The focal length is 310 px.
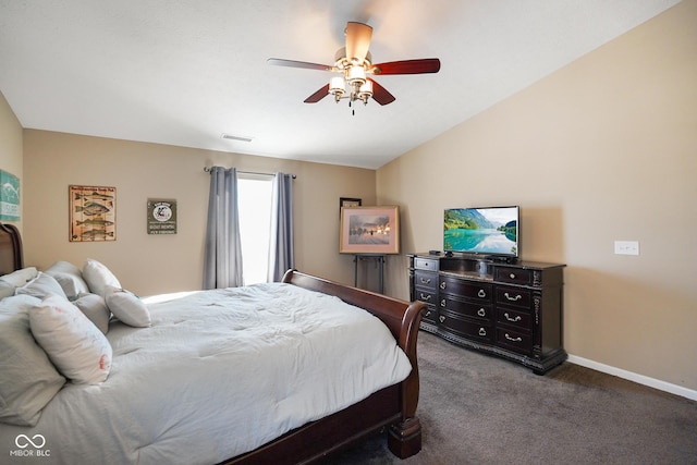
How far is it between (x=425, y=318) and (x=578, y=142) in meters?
2.62

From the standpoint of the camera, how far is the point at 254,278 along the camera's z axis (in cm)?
459

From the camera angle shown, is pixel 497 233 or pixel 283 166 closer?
pixel 497 233

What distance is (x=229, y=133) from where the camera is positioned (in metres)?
3.83

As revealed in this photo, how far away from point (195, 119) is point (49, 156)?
1.57m

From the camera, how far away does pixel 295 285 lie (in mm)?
3092

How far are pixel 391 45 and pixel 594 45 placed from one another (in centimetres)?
196

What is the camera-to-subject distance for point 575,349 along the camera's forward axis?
3105mm

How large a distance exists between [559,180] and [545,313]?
55.2 inches

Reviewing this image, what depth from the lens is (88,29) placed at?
2145 millimetres

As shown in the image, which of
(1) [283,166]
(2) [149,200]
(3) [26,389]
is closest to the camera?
(3) [26,389]

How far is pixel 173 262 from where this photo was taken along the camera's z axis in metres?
3.94

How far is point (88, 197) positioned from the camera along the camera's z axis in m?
3.46

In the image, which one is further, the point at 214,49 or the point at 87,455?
the point at 214,49

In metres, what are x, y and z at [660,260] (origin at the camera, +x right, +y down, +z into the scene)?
(2.65, 0.24, 2.60)

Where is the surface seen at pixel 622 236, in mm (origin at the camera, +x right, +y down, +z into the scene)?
(2522, 40, 2816)

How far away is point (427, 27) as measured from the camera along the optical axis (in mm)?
2480

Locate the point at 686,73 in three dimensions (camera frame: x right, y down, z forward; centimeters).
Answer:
(273, -128, 247)

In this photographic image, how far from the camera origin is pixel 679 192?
2.52 metres

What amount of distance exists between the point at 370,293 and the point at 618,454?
1.75 metres

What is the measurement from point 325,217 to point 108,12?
3553mm

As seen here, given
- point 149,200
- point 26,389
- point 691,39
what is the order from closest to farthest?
point 26,389, point 691,39, point 149,200

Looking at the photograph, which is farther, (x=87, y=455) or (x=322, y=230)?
(x=322, y=230)
